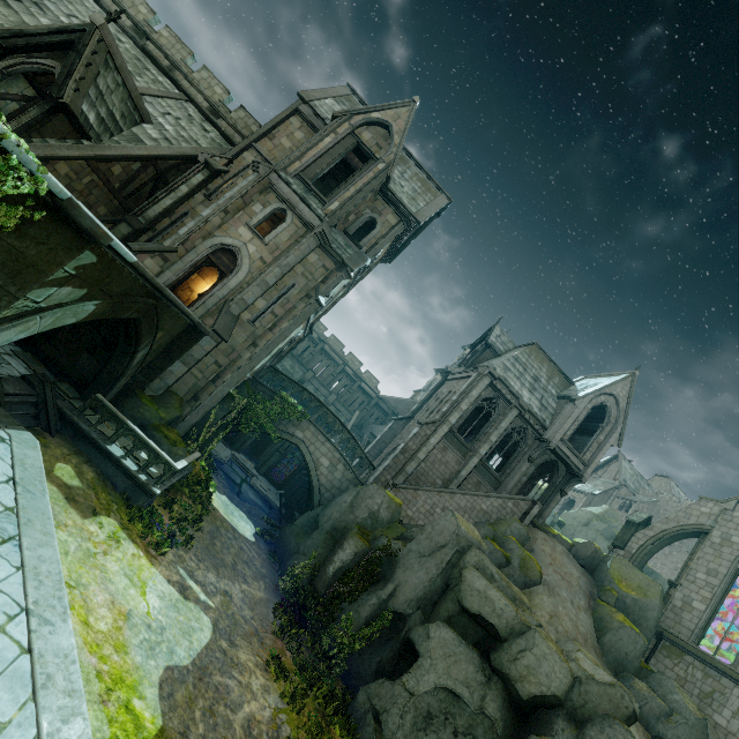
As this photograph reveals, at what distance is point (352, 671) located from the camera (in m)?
14.7

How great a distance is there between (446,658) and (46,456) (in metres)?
14.2

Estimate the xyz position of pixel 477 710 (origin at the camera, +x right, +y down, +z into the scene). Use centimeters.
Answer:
(349, 1102, 1193)

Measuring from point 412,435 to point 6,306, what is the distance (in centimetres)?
2271

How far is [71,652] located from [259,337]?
45.5ft

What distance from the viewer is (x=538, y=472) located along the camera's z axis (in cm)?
3161

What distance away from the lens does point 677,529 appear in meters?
24.8

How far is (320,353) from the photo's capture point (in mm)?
43969

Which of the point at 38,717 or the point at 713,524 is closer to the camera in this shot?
the point at 38,717

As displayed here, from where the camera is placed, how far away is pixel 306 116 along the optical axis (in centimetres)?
2112

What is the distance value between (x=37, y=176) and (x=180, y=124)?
1918 cm

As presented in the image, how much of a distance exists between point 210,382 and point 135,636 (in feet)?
35.1

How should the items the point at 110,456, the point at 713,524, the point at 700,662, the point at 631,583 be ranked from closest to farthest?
the point at 110,456 < the point at 700,662 < the point at 631,583 < the point at 713,524

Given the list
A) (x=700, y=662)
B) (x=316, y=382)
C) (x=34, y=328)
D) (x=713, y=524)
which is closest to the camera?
(x=34, y=328)

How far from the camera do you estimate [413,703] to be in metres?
11.7

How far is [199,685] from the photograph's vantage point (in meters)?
9.21

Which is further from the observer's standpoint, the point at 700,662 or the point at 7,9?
the point at 700,662

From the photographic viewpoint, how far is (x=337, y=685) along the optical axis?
1425cm

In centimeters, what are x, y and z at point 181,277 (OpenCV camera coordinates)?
(-883, -432, 1739)

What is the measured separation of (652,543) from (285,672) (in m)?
26.0

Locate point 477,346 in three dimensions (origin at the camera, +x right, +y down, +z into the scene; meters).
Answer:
(10.22, -2.13, 34.97)

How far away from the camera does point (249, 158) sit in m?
20.4

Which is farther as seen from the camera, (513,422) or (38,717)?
(513,422)
